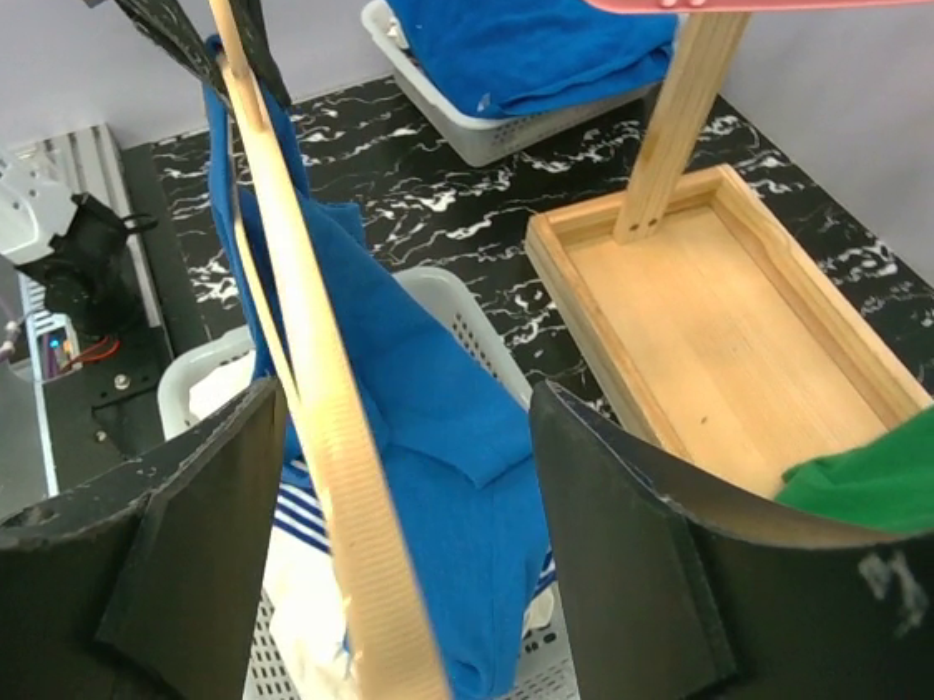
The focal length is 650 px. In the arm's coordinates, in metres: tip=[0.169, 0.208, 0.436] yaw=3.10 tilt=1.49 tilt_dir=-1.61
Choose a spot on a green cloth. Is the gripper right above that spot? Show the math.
Green cloth: pixel (876, 484)
Where the gripper would land: (414, 655)
Error right in the image ≈ 0.317 m
Error up in the image ≈ 0.085 m
Image right, in the arm's axes = (cos(yaw), sin(yaw)) = (cos(3.10), sin(3.10)) = (-0.999, 0.042)
Image up, in the arm's axes = (-sin(yaw), cos(yaw)) = (-0.042, -0.999)
Move = error right × image right + error up × image up = 0.317 × (-0.999, 0.042) + 0.085 × (-0.042, -0.999) = (-0.320, -0.072) m
Goal = tip + move = (0.169, 0.208) + (-0.320, -0.072) = (-0.151, 0.136) m
Length of the move = √((-0.320)² + (-0.072)²) = 0.328 m
Lined up (within 0.02 m)? 0.328 ≥ 0.02, so no
